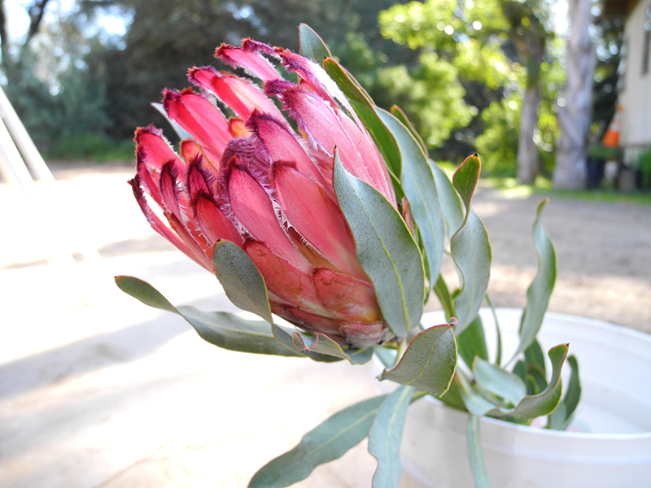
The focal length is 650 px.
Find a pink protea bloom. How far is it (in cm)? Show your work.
Position in the image: (269, 185)
Edge pixels: (196, 68), (364, 344)
Apparent size = sqrt((364 - 196)^2 + (344 - 68)^2) = 323 px
Physical size: about 11.6 cm
Depth = focal length * physical size / apparent size = 650 * 11.6 / 323 = 23.3 cm
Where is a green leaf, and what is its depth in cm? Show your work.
Position in the image: (383, 250)
Edge pixels: (338, 154), (414, 324)
Apparent size = sqrt((414 - 338)^2 + (324 - 154)^2) = 186 px
Physical size: about 6.7 cm
Depth = focal length * physical size / apparent size = 650 * 6.7 / 186 = 23.4 cm
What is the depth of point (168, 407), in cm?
29.1
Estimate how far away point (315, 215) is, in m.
0.233
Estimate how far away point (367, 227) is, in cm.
23.3
